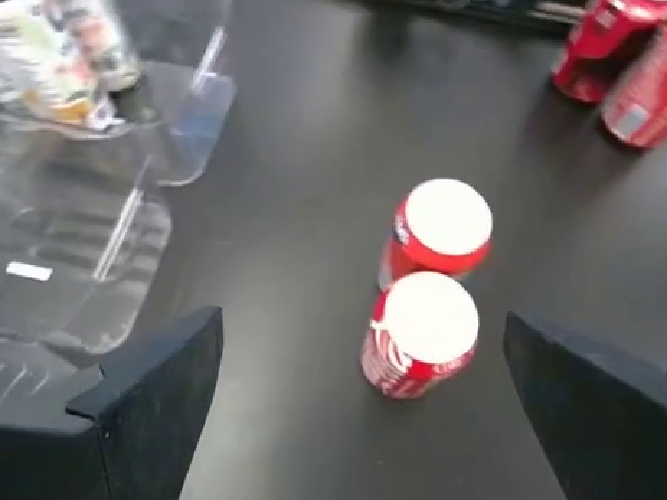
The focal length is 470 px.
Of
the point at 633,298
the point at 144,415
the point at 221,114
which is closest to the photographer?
the point at 144,415

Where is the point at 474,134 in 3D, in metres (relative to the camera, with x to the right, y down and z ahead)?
(0.147, -0.120, 0.491)

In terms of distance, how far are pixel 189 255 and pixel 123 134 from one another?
15.9 cm

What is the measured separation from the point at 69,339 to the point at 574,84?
54.8 cm

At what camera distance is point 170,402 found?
7.8 cm

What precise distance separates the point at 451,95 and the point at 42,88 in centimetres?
40.1

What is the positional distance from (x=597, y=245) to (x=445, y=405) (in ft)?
0.698

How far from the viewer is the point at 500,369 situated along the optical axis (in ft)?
1.271

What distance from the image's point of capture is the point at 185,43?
0.532 meters

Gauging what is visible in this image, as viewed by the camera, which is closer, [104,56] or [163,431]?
[163,431]

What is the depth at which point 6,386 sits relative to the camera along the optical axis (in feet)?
1.202

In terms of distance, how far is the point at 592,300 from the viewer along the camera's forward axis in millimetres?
417

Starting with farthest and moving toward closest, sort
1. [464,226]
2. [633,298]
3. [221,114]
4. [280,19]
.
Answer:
[280,19] > [221,114] > [633,298] > [464,226]

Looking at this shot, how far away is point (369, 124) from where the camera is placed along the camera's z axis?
0.493 metres

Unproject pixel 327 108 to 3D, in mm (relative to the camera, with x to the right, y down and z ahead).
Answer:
(-7, -151, 500)

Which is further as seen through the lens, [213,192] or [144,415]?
[213,192]

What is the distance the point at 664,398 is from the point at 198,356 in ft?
0.251

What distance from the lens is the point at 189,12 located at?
0.554 m

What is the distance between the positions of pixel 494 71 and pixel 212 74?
316 mm

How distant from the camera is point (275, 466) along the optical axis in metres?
0.353

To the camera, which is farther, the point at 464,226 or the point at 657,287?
the point at 657,287

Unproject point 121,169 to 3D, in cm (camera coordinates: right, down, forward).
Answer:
(-21.0, -8.0, 45.6)

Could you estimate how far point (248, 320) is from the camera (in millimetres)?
400
